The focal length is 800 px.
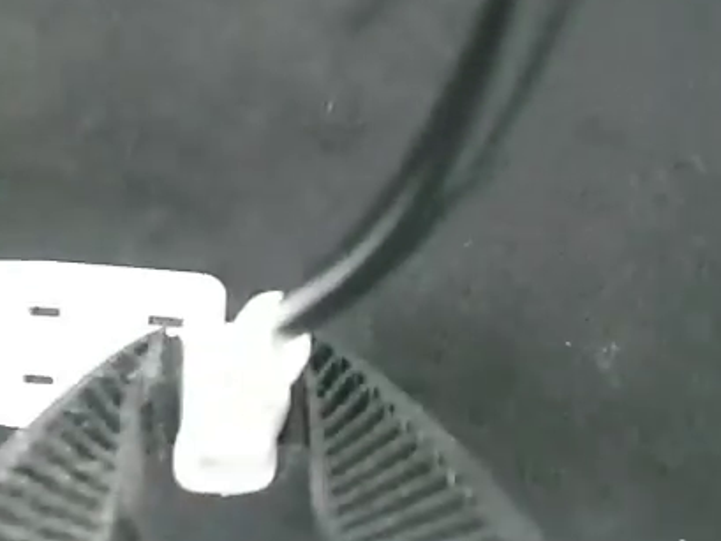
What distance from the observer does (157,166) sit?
15.8 centimetres

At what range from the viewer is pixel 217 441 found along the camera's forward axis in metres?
0.120

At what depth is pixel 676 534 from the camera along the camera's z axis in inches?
6.66

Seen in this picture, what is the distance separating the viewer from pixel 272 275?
0.160 meters

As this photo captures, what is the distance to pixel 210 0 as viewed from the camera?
0.160 metres

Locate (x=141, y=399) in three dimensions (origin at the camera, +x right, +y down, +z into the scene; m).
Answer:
(-0.030, 0.018, 0.108)

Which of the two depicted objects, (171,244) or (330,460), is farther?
(171,244)

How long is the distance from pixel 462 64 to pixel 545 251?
0.042 m

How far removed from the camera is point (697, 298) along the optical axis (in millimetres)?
171

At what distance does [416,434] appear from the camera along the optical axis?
10.4 cm

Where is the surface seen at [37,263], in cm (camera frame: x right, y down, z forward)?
(-6.3, -0.1, 15.1)

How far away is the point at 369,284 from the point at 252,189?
30mm

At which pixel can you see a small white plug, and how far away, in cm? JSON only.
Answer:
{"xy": [231, 406], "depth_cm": 12.0}

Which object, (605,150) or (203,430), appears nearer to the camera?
(203,430)

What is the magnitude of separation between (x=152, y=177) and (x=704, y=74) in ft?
0.380

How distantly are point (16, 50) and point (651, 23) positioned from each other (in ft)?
0.428

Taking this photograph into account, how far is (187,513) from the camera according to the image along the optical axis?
0.156m

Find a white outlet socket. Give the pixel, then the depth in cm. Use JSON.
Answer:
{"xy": [62, 337], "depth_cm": 14.3}

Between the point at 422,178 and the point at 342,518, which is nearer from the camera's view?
the point at 342,518
